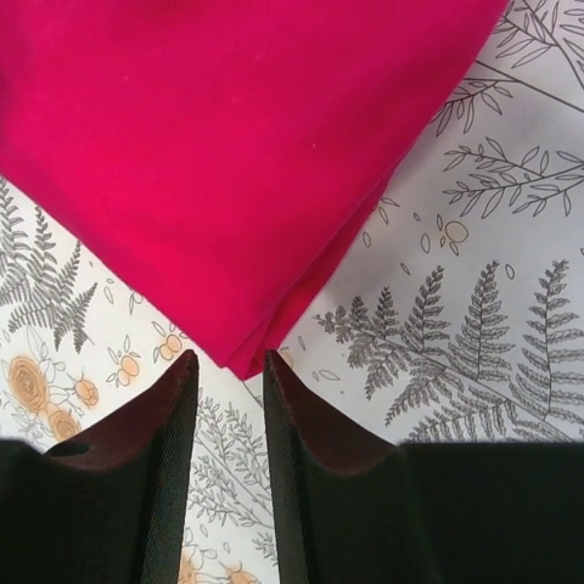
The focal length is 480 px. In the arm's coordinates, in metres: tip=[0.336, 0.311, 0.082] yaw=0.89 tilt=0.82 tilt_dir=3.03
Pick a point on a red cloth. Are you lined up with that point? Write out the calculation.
Red cloth: at (215, 142)
Spot straight below the gripper: (303, 318)
Gap right in the picture ≈ -0.031 m
Gap up in the picture ≈ 0.070 m
Picture right, in the arm's axes = (cos(yaw), sin(yaw)) = (cos(0.89), sin(0.89)) = (0.629, 0.777)
Picture up, in the arm's axes = (-sin(yaw), cos(yaw)) = (-0.777, 0.629)
Move = gap right × picture right + gap up × picture up = -0.031 × (0.629, 0.777) + 0.070 × (-0.777, 0.629) = (-0.074, 0.020) m
Target = tip + move = (0.336, 0.311) + (-0.074, 0.020) = (0.262, 0.331) m
Distance to move = √((-0.074)² + 0.020²) = 0.077 m
Lined up (within 0.02 m)? 0.077 ≥ 0.02, so no
